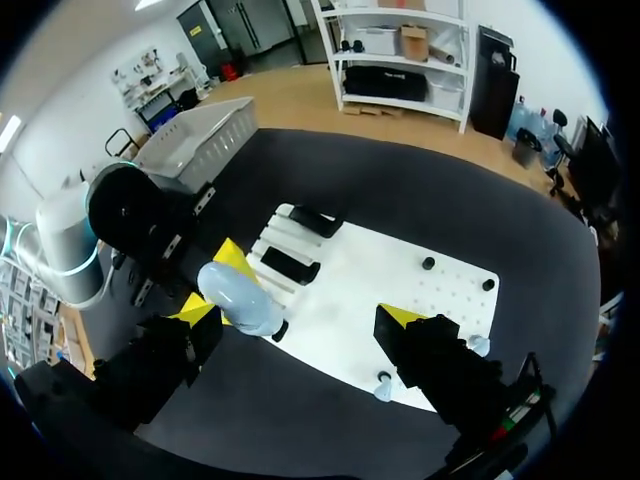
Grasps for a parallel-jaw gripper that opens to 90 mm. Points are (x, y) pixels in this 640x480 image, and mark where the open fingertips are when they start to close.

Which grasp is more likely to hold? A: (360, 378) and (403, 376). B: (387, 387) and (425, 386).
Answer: A

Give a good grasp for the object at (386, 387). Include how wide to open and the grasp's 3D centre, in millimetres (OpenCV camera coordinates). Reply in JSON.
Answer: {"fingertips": [[362, 381], [401, 386]], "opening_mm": 37, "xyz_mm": [68, 136, 146]}

